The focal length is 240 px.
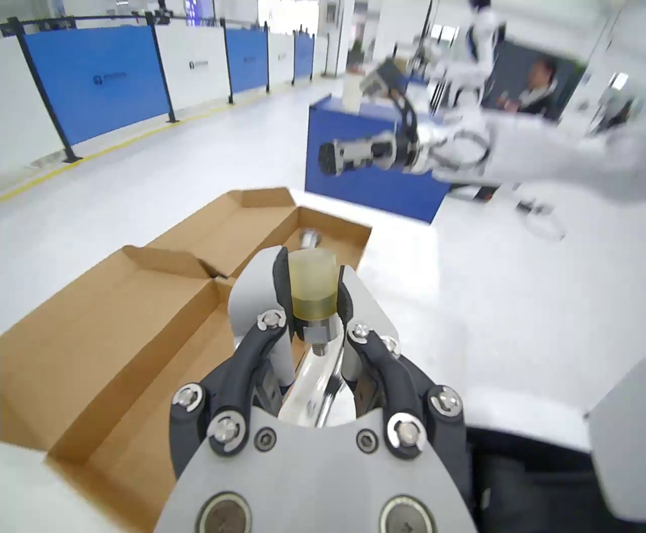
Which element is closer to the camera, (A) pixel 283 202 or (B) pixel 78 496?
(B) pixel 78 496

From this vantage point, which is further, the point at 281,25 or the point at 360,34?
the point at 360,34

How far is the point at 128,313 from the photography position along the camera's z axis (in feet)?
1.308

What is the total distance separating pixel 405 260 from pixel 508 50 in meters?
2.965

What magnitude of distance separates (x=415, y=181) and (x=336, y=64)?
263.96 inches

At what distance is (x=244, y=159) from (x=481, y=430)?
2.797 m

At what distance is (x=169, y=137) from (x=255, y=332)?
374.3cm

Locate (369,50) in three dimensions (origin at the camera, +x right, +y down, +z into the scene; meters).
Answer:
(1.318, -5.344, 5.540)

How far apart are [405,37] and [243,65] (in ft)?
12.706

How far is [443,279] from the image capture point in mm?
1528

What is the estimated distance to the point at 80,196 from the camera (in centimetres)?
183.4

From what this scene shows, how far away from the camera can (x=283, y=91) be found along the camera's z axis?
525.5 centimetres

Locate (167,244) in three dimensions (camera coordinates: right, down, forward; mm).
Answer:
(-343, -64, 552)

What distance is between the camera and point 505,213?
2278 millimetres

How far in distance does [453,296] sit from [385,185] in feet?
2.702

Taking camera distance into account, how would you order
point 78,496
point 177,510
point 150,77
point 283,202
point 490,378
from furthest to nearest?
point 150,77
point 490,378
point 283,202
point 78,496
point 177,510

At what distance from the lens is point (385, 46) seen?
17.435 ft

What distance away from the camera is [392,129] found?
0.901 m

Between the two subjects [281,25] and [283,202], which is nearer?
[283,202]

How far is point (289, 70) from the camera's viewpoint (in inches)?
201.27

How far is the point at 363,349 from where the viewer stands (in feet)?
0.276

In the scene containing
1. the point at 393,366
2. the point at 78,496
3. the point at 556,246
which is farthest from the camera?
the point at 556,246

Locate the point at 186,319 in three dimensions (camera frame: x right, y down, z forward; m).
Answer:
(-0.220, 0.082, 0.411)
